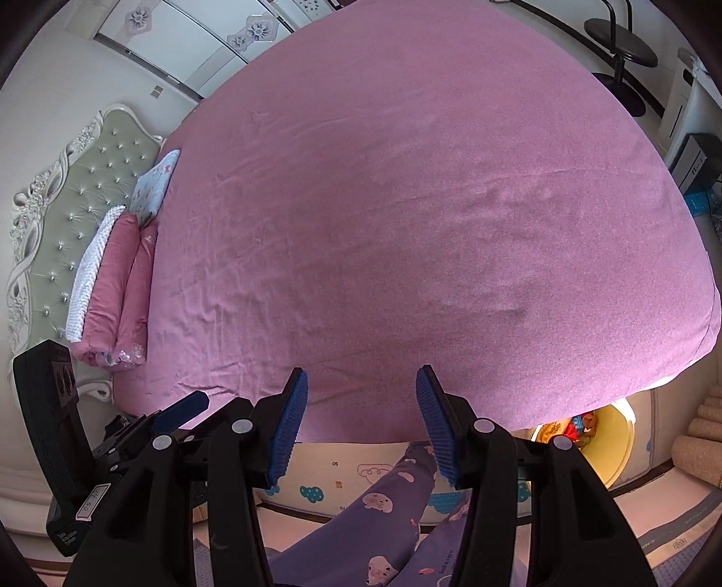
What's the camera depth reading for the sheet at 406,203? I need it in metres. Return JSON. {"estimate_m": 0.45}
Tell me the distance between the camera and pixel 534,128. I need it in metres. Return JSON. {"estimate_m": 0.36}
From the camera, how far is pixel 167,232? I need it in metres. Return JSON. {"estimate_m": 0.98}
camera-to-pixel 320,90 minus camera-to-pixel 264,275? I need it in metres. Return JSON. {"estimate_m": 0.09}
distance camera pixel 152,290
I need it in metres. Return JSON. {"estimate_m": 0.94}
Between pixel 493,443 and pixel 284,157, which is at greater depth? Return JSON. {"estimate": "pixel 284,157"}
How far is the sheet at 406,203 away from pixel 264,275? I need it in metres. Return JSON. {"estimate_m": 0.34}
